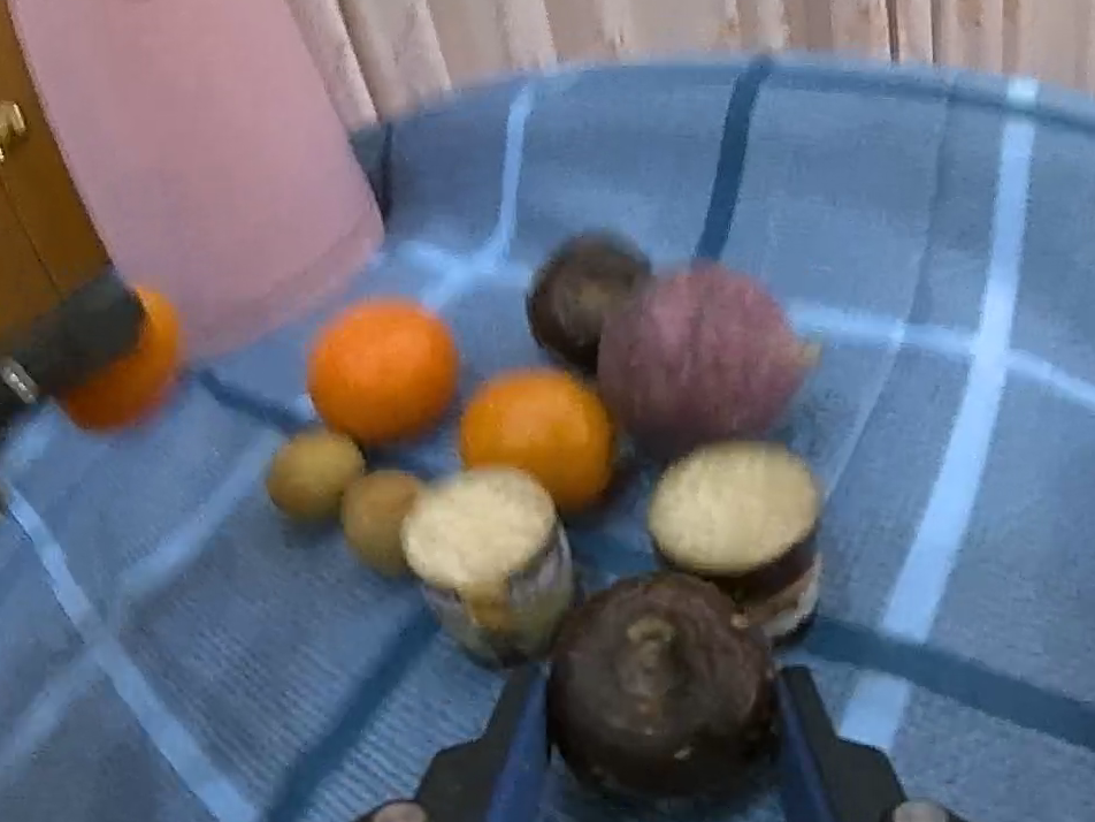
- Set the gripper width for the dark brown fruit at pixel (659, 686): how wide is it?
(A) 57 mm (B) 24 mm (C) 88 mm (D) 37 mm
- (D) 37 mm
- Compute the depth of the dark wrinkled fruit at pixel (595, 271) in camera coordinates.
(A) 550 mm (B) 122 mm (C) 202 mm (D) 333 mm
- (C) 202 mm
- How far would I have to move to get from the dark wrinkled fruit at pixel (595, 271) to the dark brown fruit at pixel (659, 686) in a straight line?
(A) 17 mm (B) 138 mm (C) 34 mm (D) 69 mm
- (B) 138 mm
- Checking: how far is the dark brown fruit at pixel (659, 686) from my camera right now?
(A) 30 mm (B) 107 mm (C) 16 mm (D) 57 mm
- (B) 107 mm
